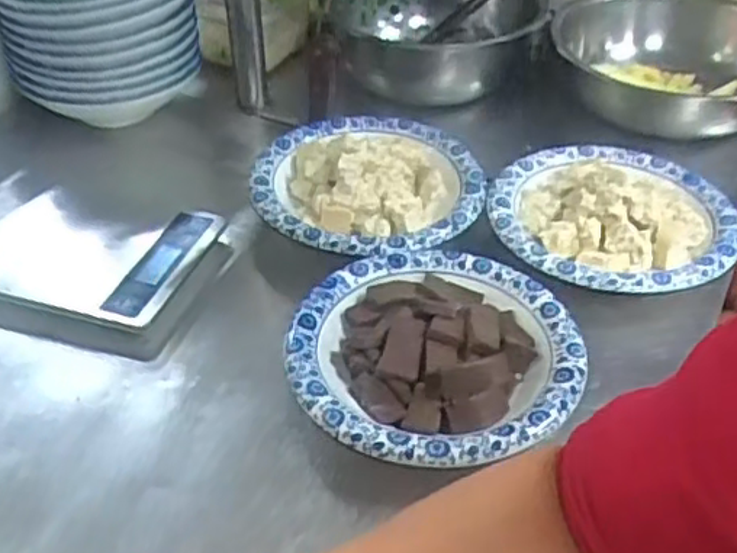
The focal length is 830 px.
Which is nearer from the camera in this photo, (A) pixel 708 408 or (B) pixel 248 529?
(A) pixel 708 408

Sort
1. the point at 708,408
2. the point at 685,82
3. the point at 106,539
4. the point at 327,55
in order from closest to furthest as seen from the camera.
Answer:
the point at 708,408
the point at 106,539
the point at 327,55
the point at 685,82

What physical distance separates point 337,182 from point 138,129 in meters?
0.316

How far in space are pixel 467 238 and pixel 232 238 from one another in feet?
0.739

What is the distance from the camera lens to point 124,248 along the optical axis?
3.017 feet

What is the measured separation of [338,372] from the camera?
0.611 metres

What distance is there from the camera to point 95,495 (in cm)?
54.4

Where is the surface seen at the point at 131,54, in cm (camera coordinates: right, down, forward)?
(-25.2, -23.5, 88.6)

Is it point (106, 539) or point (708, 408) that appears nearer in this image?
point (708, 408)

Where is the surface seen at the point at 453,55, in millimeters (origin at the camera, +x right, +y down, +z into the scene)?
(92, -238, 905)

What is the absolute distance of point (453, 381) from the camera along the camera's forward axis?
574 millimetres

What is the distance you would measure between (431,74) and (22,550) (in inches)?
26.06

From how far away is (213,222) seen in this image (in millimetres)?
750

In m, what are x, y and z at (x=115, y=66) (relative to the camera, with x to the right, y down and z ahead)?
(-0.271, -0.225, 0.893)

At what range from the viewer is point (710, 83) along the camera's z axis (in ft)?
3.191

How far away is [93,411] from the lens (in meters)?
0.609

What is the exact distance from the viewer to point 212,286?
71.2 cm

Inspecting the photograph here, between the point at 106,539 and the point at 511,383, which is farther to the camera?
the point at 511,383

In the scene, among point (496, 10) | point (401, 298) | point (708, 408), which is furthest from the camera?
point (496, 10)

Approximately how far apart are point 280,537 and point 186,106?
1.952 ft

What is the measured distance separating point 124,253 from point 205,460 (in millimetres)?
417

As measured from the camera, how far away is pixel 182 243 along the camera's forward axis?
2.397 ft

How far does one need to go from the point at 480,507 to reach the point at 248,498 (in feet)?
0.731
